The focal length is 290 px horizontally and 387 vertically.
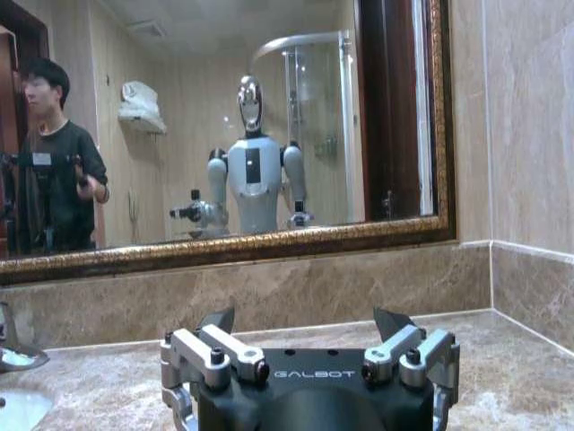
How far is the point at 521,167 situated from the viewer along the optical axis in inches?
26.27

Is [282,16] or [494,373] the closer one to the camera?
[494,373]

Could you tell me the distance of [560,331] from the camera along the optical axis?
0.57 m

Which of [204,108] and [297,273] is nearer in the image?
[297,273]

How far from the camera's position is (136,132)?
8.236 feet

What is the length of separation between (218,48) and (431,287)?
2701mm

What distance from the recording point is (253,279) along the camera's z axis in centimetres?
79.8

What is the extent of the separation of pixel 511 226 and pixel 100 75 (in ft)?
8.18

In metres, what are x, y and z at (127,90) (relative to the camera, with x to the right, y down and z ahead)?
(-1.286, -0.789, 2.316)

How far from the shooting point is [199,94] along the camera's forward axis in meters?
2.90

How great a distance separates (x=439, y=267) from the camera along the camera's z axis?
795 mm

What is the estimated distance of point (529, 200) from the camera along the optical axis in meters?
0.65

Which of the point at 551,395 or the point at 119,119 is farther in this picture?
the point at 119,119

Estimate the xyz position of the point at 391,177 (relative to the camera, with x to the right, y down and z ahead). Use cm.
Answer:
(55.7, -18.2, 158.1)

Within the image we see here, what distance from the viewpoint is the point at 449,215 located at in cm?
78.1

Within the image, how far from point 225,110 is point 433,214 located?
2.47 m

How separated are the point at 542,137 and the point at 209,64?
2.84 m
